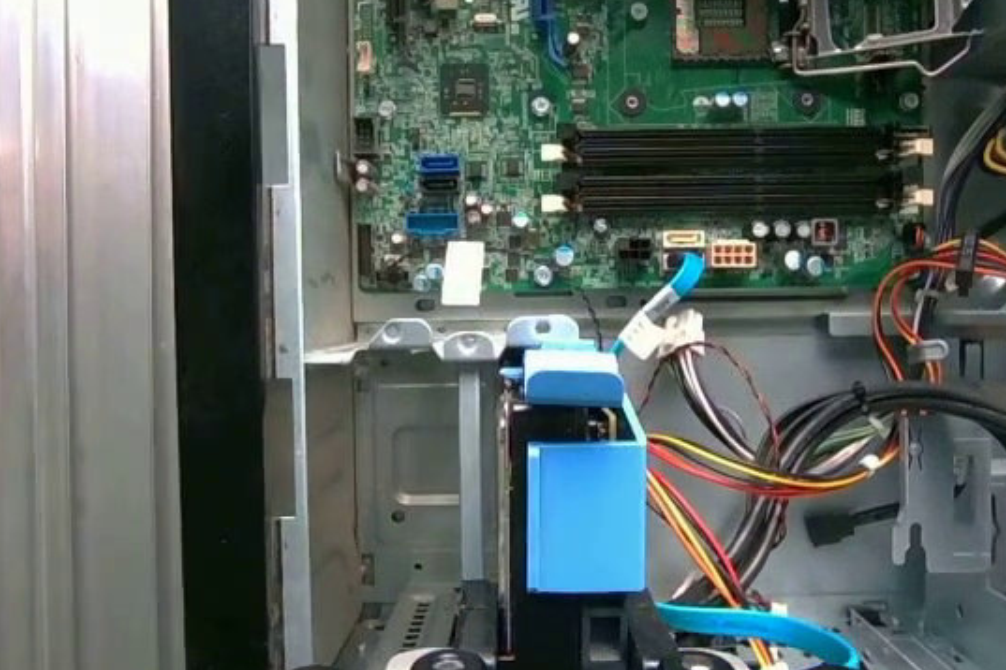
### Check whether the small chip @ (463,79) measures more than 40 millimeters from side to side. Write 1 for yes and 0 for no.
0

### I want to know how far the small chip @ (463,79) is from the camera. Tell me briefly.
The small chip @ (463,79) has a depth from the camera of 12.4 inches.

